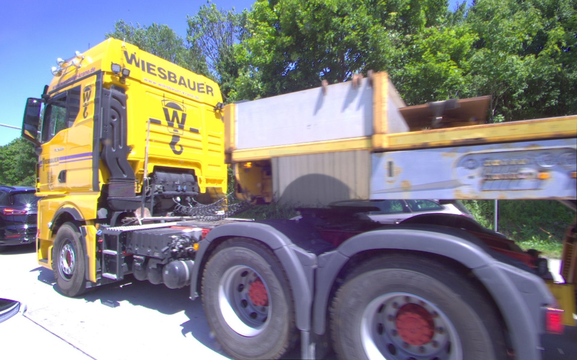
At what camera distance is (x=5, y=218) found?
848cm

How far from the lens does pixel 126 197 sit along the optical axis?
165 inches

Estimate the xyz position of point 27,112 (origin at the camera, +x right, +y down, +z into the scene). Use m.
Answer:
(-4.09, -1.10, 4.63)

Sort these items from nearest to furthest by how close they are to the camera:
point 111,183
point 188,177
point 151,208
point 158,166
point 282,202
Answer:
point 282,202
point 111,183
point 151,208
point 158,166
point 188,177

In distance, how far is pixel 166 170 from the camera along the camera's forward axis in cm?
511

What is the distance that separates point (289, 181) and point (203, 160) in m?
3.10

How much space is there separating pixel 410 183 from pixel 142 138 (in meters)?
3.92

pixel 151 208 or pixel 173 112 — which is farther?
pixel 173 112

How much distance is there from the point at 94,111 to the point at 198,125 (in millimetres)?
1696

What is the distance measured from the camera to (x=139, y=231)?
379cm

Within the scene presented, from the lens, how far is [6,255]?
6864mm

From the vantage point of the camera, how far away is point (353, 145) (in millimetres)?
2001

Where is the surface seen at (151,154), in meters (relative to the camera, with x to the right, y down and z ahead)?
(-2.13, -0.46, 4.57)

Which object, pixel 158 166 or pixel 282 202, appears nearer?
pixel 282 202

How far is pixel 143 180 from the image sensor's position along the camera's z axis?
4.60 metres

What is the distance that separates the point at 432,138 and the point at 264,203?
1.68 metres

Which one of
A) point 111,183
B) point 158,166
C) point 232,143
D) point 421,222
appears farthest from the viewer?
point 158,166

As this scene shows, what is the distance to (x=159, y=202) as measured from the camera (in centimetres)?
482

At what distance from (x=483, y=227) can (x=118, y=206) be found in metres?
4.72

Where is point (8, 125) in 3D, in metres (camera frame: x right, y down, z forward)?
(-18.56, -3.83, 19.52)

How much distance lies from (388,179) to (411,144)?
36cm

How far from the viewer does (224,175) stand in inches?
234

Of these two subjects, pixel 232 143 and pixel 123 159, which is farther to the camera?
pixel 123 159
